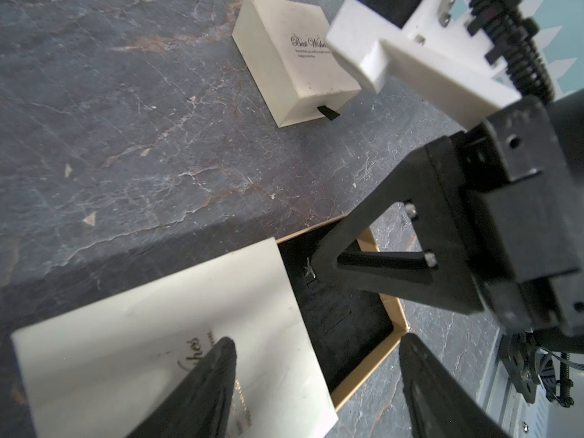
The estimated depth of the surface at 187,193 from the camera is 15.1 centimetres.
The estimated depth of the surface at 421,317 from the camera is 22.3 centimetres.
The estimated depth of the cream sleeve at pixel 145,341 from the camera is 9.7 centimetres.
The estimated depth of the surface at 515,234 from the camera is 6.7 centimetres.
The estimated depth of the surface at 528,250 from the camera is 6.7 centimetres.
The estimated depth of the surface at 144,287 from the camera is 10.2 centimetres.
